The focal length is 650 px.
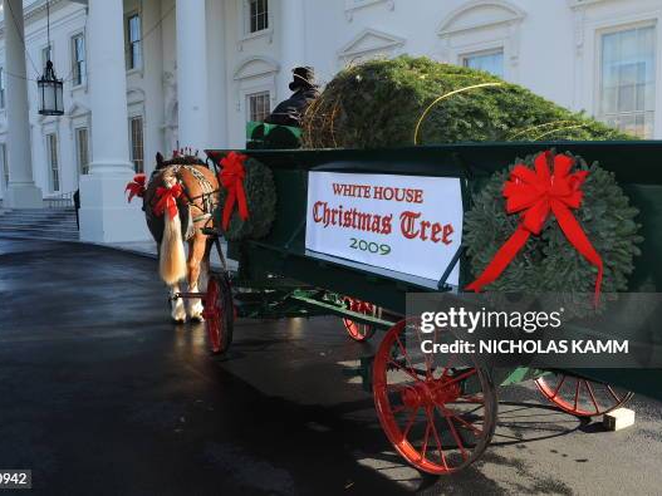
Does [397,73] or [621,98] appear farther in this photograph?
[621,98]

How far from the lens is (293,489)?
328cm

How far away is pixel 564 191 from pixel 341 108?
1970mm

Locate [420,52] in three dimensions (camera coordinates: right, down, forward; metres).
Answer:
(1.83, -4.02, 13.26)

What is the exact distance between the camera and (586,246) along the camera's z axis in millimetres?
2414

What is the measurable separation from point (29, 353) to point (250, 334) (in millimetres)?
2084

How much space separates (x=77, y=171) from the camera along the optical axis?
25.2 meters

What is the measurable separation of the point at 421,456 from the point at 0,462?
7.64ft

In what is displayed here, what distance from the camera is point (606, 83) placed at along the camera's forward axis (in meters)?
10.7

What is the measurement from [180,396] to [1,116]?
97.5ft

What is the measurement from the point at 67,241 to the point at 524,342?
15.9 m

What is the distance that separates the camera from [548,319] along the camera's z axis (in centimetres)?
266

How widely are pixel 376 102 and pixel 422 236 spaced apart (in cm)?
102

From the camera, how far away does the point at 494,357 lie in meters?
2.94

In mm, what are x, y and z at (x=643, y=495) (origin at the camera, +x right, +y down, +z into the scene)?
(1517, 1200, 3127)

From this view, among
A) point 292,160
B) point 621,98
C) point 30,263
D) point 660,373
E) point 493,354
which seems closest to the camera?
point 660,373

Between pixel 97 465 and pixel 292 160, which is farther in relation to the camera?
pixel 292 160

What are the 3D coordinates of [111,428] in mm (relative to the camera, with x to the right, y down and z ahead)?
(-1395, 1148, 4122)

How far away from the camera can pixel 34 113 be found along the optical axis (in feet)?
90.7

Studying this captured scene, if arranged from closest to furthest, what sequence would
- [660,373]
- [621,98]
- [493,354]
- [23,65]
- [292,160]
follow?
[660,373] < [493,354] < [292,160] < [621,98] < [23,65]

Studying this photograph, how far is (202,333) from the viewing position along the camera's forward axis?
675cm

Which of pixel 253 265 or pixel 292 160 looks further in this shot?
pixel 253 265

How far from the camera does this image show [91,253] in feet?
46.7
